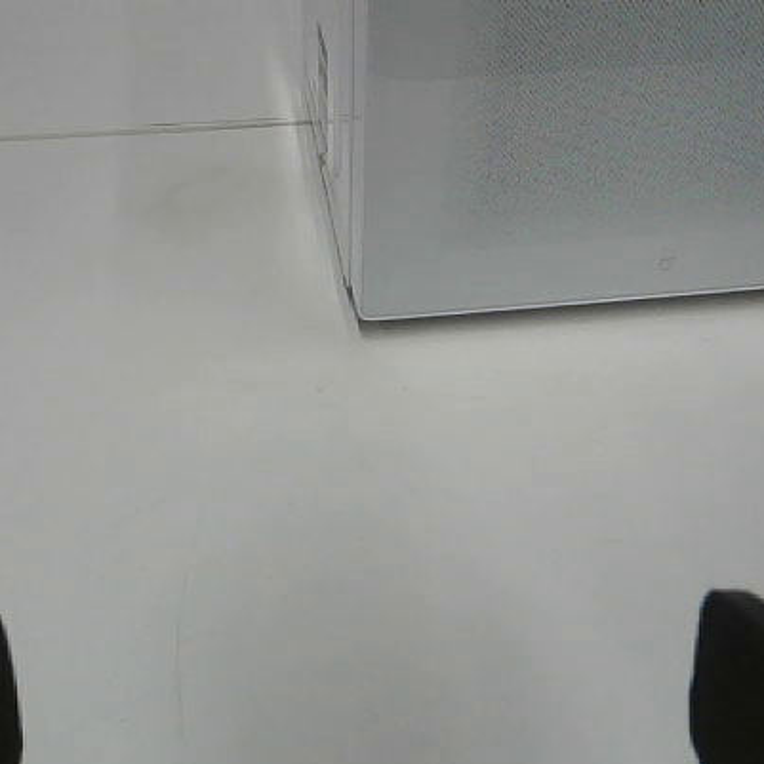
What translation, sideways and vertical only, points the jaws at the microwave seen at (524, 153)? Right by 9 centimetres and up by 3 centimetres
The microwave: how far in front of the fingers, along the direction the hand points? 37 centimetres
